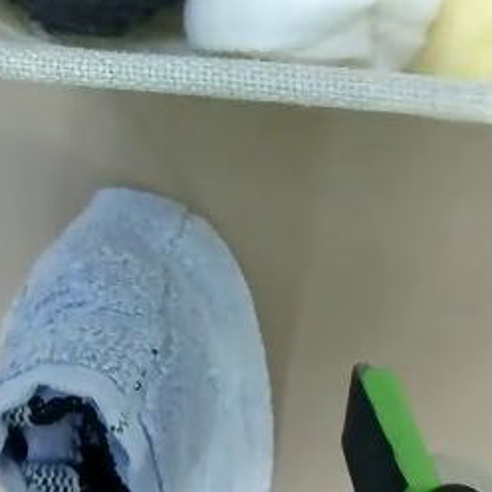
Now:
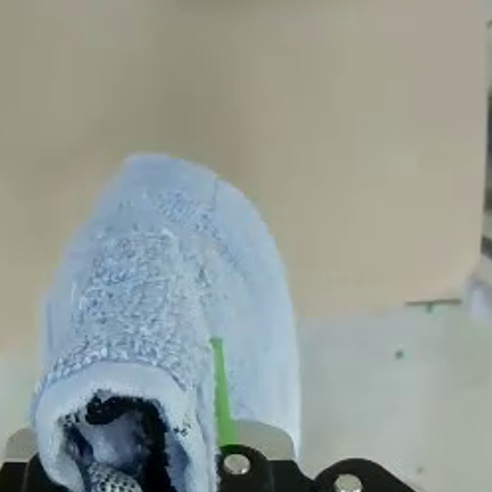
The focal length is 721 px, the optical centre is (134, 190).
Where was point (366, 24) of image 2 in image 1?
[429, 252]
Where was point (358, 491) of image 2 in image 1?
on the gripper
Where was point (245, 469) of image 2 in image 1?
on the gripper
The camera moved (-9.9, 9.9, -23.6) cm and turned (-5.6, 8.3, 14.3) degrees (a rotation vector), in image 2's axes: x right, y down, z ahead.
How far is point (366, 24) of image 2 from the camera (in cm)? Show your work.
In image 1: (429, 252)
Lens distortion: too large to triangulate
Estimated depth ≈ 51.9 cm
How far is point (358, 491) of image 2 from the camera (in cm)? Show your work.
In image 1: it moves with the camera, so can't triangulate
Estimated depth ≈ 9.4 cm
